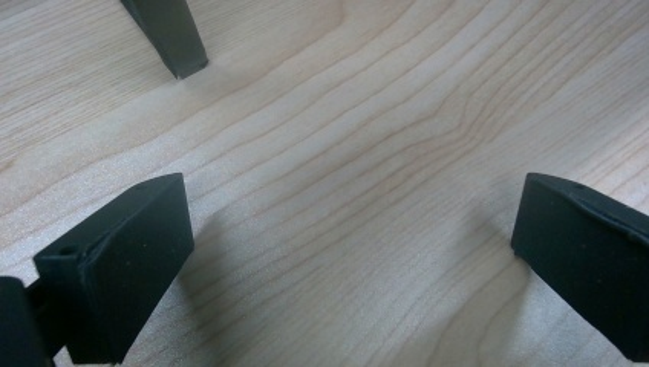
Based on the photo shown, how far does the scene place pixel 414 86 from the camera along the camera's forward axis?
137mm

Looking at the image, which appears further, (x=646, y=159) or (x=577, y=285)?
(x=646, y=159)

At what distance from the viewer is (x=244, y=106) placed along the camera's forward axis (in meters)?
0.132

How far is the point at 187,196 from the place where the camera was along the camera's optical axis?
0.115m

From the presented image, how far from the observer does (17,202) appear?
114mm

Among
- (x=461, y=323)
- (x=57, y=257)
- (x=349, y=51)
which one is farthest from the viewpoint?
(x=349, y=51)

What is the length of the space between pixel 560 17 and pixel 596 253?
0.467ft

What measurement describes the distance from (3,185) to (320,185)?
0.365 feet

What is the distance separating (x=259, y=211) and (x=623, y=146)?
13.9 centimetres

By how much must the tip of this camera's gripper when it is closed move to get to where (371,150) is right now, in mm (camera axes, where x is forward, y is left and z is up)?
(12, -7, 14)

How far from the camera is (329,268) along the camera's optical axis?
10.5 cm

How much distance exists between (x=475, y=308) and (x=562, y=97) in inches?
3.81

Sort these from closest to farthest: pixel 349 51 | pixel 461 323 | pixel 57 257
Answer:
pixel 57 257, pixel 461 323, pixel 349 51

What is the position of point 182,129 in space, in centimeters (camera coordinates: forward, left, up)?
(12.7, 5.4, 2.1)

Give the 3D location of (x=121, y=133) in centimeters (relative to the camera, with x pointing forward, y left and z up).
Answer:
(12.6, 7.7, 1.9)

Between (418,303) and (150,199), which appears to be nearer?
(150,199)

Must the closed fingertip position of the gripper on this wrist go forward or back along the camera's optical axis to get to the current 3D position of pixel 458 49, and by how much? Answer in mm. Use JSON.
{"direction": "forward", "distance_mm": 35}

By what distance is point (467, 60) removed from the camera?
144 mm

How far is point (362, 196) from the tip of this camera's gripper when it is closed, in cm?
0.6

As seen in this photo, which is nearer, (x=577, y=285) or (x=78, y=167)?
(x=577, y=285)

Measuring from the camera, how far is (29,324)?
4.7 centimetres

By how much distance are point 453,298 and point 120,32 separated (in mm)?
174

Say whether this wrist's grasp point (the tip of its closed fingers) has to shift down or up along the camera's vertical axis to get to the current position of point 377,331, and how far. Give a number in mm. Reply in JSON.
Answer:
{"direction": "down", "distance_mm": 41}

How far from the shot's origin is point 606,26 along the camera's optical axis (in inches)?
6.06

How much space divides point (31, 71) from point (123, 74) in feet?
0.126

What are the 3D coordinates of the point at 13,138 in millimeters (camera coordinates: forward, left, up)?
(124, 117, 17)

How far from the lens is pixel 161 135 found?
126 mm
